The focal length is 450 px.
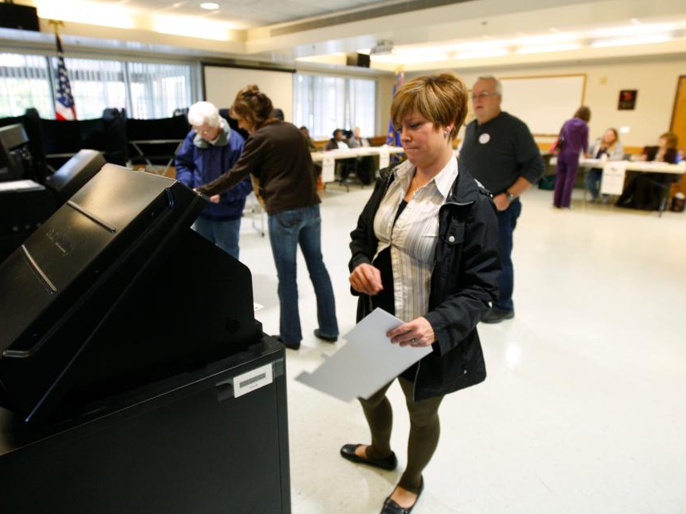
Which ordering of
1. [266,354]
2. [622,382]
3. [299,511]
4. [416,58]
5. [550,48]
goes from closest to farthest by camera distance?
1. [266,354]
2. [299,511]
3. [622,382]
4. [550,48]
5. [416,58]

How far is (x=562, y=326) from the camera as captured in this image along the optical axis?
116 inches

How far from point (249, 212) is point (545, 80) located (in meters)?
6.63

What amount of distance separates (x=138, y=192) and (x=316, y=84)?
10.2m

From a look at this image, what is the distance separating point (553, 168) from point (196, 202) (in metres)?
9.53

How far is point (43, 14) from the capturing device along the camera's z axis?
533 centimetres

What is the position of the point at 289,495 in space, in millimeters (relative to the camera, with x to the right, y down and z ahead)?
(-120, 533, 996)

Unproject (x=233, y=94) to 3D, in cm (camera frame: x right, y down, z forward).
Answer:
(-197, -294, 803)

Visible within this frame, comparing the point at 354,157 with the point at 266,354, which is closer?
the point at 266,354

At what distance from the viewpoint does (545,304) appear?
3.29 meters

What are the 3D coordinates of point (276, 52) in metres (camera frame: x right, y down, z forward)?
(-1.10, -3.35, 7.31)

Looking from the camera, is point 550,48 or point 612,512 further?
point 550,48

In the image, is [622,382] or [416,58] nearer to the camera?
[622,382]

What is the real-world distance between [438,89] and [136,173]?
0.71 meters

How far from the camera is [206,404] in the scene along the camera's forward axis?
803 millimetres

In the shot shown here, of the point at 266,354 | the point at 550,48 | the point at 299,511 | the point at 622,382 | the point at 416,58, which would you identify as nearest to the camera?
the point at 266,354

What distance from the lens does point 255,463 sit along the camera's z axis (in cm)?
91

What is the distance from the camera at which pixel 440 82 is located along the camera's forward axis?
110cm

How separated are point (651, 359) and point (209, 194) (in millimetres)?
2582

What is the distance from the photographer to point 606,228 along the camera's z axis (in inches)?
218

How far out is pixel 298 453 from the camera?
5.89 feet

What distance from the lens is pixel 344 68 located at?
9.93 m

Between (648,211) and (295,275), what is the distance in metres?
6.38
